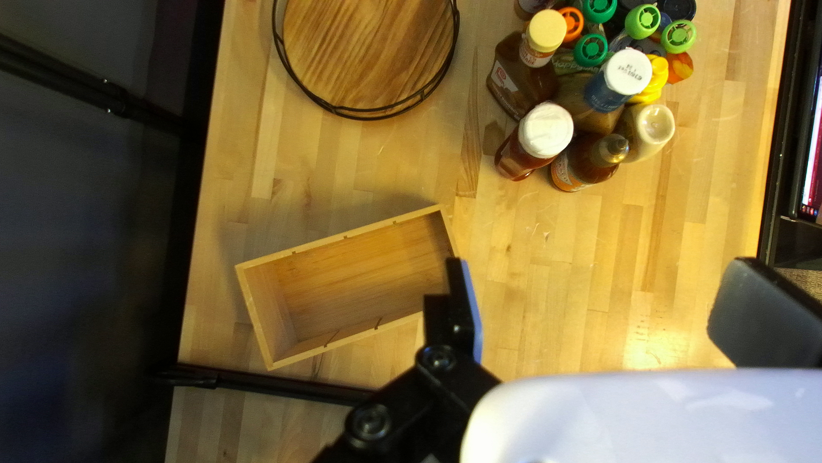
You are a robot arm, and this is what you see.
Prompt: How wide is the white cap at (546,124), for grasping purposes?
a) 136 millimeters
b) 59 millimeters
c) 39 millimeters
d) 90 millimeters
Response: b

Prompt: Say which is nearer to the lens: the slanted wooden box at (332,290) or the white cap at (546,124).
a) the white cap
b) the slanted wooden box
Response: a

